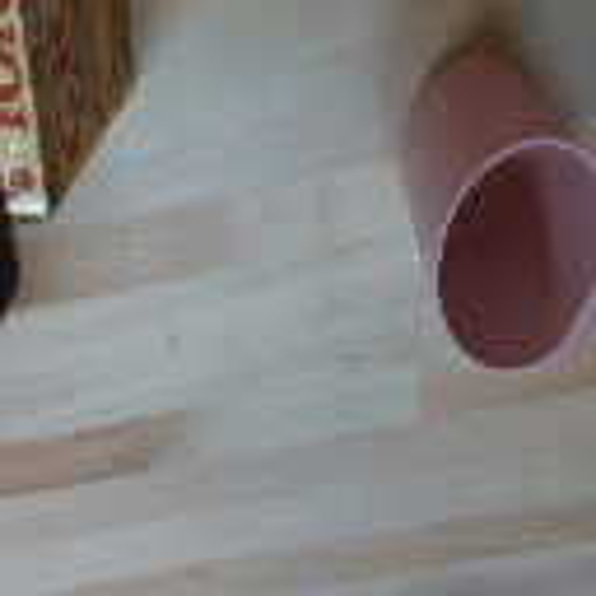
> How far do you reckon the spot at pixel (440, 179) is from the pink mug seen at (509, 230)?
roughly 78 millimetres
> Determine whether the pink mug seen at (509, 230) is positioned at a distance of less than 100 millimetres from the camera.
no
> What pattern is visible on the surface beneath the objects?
Wood grain in strips.
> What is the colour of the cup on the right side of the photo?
Pink.
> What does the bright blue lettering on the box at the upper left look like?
The lettering is red, not blue.
